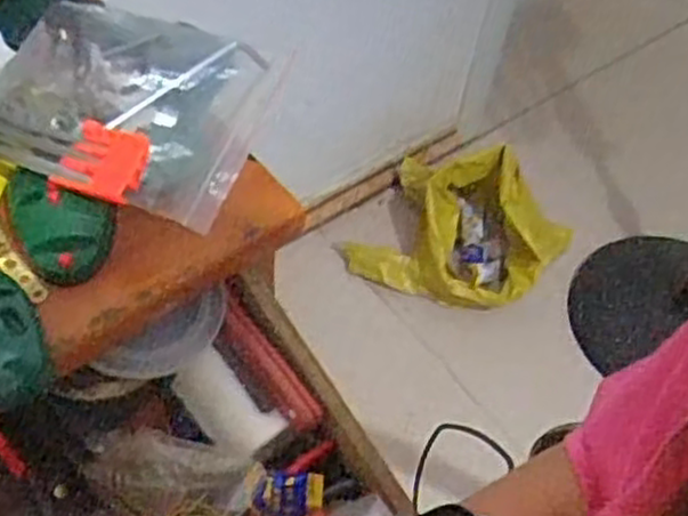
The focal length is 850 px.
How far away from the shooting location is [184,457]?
64.2cm

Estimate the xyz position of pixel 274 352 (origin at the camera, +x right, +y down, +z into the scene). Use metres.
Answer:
(-0.055, 0.074, 0.669)

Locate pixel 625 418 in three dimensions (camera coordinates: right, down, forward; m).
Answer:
(0.139, 0.079, 0.422)

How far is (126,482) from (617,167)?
57.20 inches

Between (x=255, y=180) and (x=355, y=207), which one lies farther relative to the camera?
(x=355, y=207)

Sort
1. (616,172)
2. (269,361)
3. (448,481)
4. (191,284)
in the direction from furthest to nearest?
(616,172) > (448,481) > (269,361) > (191,284)

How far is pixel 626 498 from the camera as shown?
0.36 m

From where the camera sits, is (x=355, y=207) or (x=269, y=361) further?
(x=355, y=207)

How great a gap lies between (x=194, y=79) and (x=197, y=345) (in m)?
0.20

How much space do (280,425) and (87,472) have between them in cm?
15.6

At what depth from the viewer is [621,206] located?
66.56 inches

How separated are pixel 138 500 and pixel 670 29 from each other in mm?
1685

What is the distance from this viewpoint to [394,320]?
150.5 cm

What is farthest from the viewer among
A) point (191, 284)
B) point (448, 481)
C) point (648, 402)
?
point (448, 481)

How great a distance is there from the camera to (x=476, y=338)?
4.935 feet

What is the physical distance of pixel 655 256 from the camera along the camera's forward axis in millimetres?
1517

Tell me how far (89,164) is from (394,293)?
3.308ft

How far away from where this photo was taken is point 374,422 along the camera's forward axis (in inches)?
56.12

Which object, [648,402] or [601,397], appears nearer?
[648,402]

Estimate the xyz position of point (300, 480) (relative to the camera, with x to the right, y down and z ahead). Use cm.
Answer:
(-3.3, 16.8, 64.2)

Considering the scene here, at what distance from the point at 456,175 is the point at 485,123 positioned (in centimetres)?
54.1

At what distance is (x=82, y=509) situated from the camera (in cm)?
65.2

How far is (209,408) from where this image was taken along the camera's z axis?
66.9 cm
